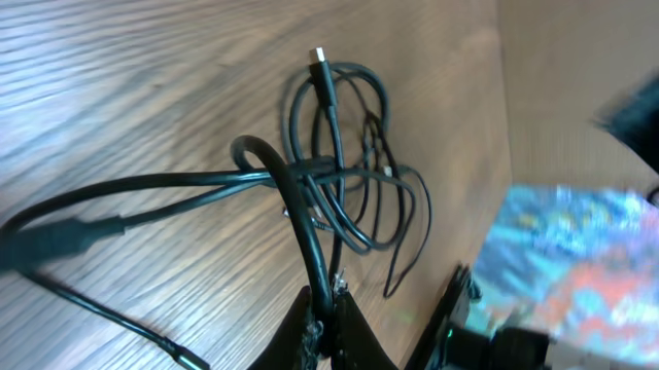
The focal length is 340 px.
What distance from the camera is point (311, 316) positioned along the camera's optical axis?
75 mm

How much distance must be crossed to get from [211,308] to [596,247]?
1020 millimetres

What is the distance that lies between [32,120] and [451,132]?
539 mm

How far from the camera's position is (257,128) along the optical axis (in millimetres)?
270

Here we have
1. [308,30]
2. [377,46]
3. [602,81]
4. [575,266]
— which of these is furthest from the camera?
[575,266]

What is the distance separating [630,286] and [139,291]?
3.781ft

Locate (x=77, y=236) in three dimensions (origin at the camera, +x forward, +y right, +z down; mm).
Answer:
(184, -140, 29)

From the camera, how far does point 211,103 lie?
23.9cm

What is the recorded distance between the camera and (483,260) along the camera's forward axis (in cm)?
111.8

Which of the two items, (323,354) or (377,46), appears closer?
(323,354)

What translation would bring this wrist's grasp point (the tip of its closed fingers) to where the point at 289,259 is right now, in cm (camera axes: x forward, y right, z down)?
(21.2, -3.6, 3.4)

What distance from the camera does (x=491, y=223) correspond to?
2.559ft

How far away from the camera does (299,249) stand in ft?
1.030

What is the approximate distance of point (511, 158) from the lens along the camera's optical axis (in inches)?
34.77

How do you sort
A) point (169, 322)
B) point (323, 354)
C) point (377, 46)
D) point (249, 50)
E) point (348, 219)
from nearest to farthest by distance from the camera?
point (323, 354), point (169, 322), point (249, 50), point (348, 219), point (377, 46)

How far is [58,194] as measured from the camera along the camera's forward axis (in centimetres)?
17.6

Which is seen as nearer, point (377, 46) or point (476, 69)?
point (377, 46)

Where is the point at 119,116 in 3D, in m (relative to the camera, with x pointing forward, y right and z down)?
(0.196, -0.124, -0.041)

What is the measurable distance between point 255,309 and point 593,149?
2.788 ft

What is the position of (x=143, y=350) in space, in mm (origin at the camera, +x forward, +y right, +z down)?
(214, -121, 107)

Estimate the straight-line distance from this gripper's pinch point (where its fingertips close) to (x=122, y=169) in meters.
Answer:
0.167

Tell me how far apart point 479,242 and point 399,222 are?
36.2cm

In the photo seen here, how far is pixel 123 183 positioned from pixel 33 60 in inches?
2.90

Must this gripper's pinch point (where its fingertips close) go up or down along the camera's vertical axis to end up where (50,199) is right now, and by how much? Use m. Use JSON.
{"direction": "up", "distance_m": 0.026}

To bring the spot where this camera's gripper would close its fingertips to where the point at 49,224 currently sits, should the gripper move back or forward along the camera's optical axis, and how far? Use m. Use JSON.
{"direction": "forward", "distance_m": 0.079}

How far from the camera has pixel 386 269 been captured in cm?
43.8

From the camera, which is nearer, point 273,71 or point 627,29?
point 273,71
